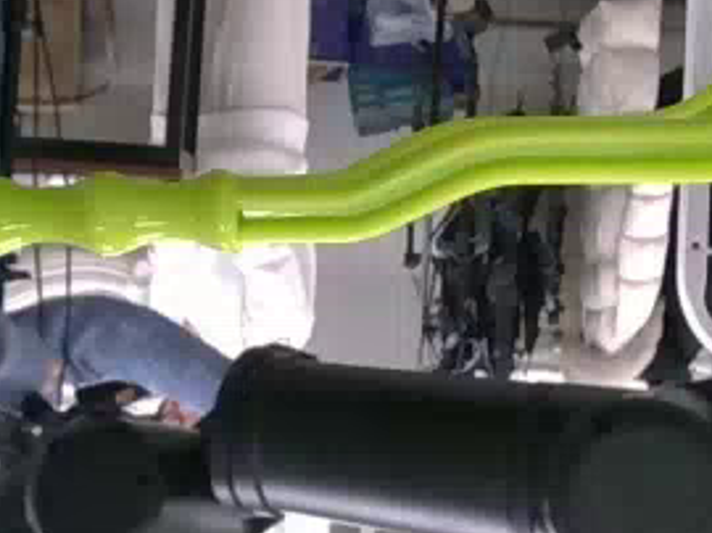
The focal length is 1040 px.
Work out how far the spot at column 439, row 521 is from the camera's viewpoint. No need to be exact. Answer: It's about 40 centimeters away.
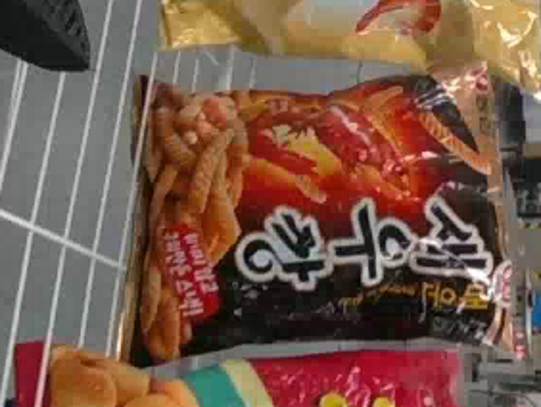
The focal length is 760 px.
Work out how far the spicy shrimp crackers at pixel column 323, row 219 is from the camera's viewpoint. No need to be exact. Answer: It's about 39 centimeters away.
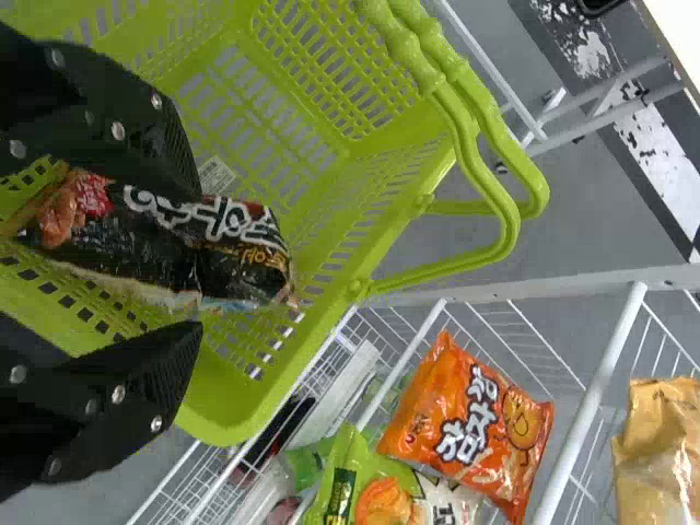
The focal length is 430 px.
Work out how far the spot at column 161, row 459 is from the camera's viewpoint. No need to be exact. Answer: It's about 97 centimeters away.
